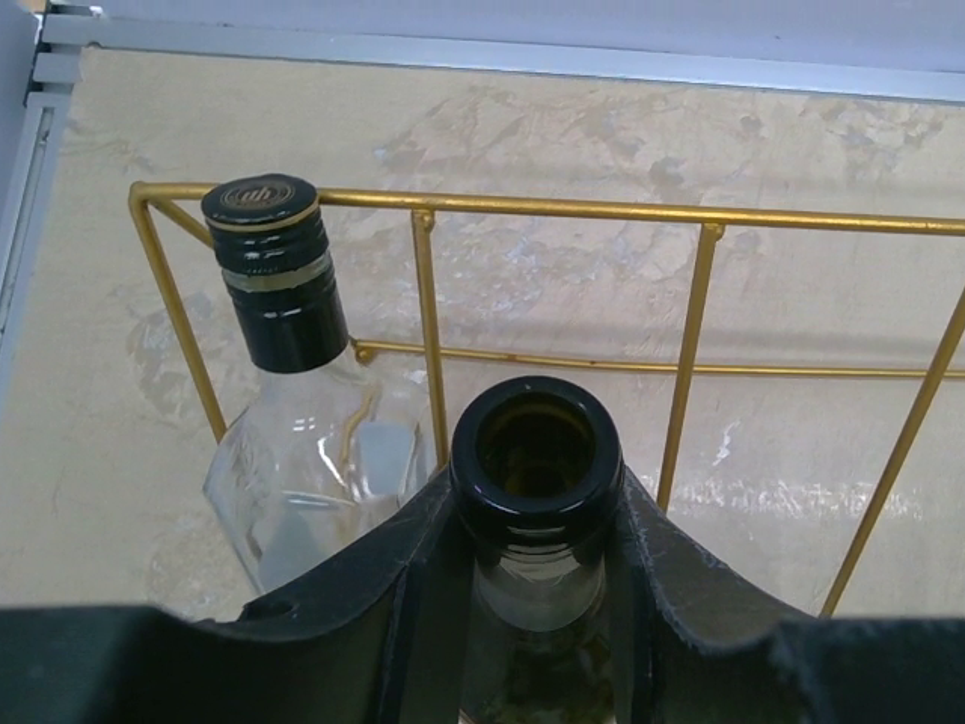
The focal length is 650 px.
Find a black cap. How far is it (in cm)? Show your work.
Location: (261, 210)
Edge pixels: (211, 236), (318, 213)
Apparent span = sqrt((318 - 211)**2 + (236 - 213)**2) = 109 px
Physical span ~ 2.7 cm
Distance = focal length * physical span / apparent span = 650 * 2.7 / 109 = 16.1 cm
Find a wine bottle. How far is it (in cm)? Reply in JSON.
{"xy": [318, 468], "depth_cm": 20.3}
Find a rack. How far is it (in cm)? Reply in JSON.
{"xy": [154, 196], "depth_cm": 18.8}
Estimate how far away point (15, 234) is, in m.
0.421
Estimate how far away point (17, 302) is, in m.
0.408
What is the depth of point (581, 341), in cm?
39.3
